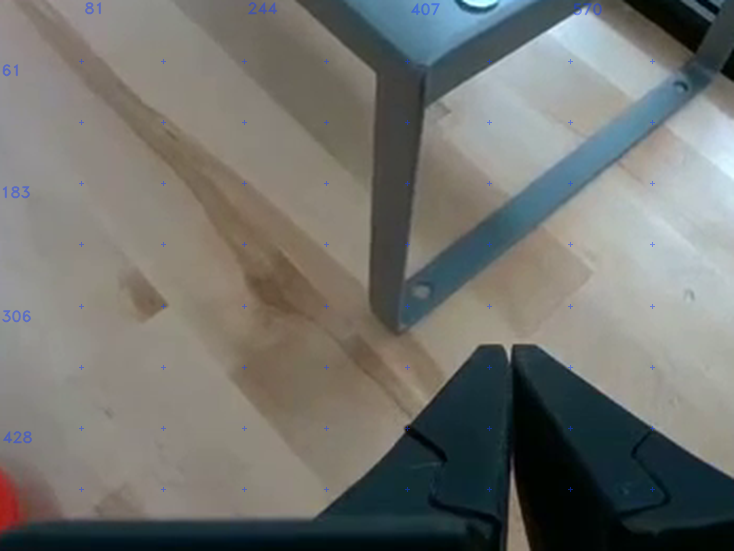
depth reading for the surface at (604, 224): 27.9 cm
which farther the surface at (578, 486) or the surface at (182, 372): The surface at (182, 372)
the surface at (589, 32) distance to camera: 33.5 cm
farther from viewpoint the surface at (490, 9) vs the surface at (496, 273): The surface at (496, 273)
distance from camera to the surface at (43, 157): 28.9 cm
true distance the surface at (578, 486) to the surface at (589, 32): 31.8 cm
